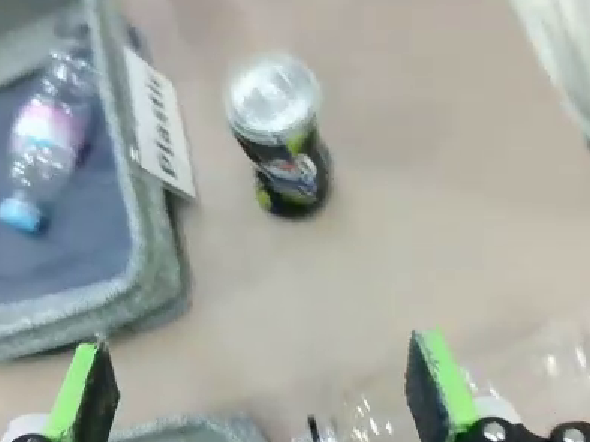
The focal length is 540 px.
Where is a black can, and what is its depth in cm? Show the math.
Location: (276, 93)
Edges: (239, 142), (318, 131)
Span in pixels = sqrt((318 - 239)^2 + (142 - 131)^2) = 80 px
Physical span ≈ 4.8 cm
Depth = focal length * physical span / span in pixels = 540 * 4.8 / 80 = 32.4 cm
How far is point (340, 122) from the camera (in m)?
0.435
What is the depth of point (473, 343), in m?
0.360
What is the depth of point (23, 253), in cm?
42.0
